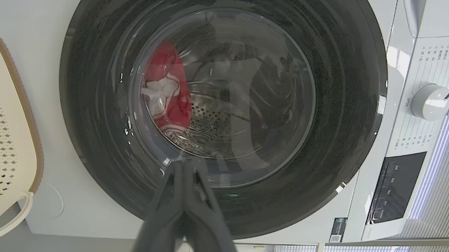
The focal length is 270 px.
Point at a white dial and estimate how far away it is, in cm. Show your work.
Pixel: (432, 98)
Endpoints: (424, 119), (438, 85)
Size in the image = sqrt((438 - 424)^2 + (119 - 85)^2) = 37 px
Actual size ≈ 5.0 cm
Depth = focal length * actual size / size in the image = 270 * 5.0 / 37 = 36.5 cm
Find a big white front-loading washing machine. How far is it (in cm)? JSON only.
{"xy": [210, 43], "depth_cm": 44.6}
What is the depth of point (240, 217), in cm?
42.9
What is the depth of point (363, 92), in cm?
32.8
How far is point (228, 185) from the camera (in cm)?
44.5
